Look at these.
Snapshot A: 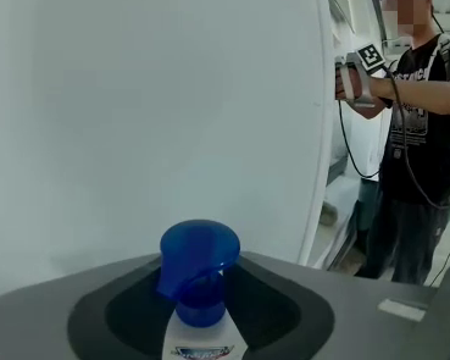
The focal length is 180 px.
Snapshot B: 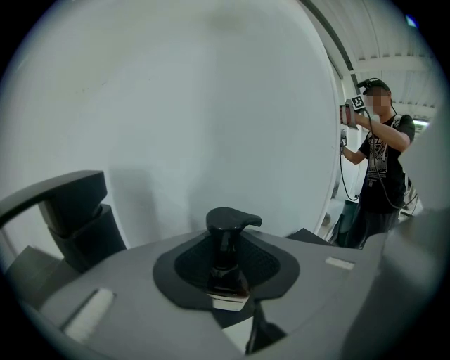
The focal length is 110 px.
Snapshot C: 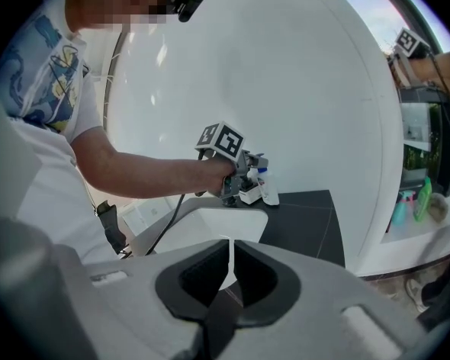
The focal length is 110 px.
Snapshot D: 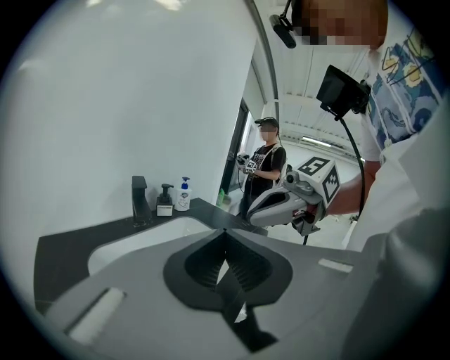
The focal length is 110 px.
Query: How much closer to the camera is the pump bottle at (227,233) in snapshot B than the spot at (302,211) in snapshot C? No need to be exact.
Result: 183 mm
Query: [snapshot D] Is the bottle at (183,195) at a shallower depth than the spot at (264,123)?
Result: yes
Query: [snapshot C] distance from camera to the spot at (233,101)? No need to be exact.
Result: 384 mm
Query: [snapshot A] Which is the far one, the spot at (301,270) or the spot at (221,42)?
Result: the spot at (221,42)
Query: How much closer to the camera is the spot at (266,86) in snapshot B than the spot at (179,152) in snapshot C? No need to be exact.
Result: 541 mm
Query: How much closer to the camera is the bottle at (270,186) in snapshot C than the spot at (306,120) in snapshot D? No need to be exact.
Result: 2297 mm
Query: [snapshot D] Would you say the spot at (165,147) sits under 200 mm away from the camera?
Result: no
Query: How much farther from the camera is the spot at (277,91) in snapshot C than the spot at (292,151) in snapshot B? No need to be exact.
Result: 118 mm
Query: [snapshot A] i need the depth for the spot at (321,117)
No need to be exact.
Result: 390 mm
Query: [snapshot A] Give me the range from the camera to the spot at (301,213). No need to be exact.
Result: 416 mm
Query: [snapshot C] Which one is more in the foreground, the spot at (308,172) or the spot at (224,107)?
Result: the spot at (308,172)
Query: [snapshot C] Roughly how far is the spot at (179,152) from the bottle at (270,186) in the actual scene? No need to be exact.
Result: 561 mm
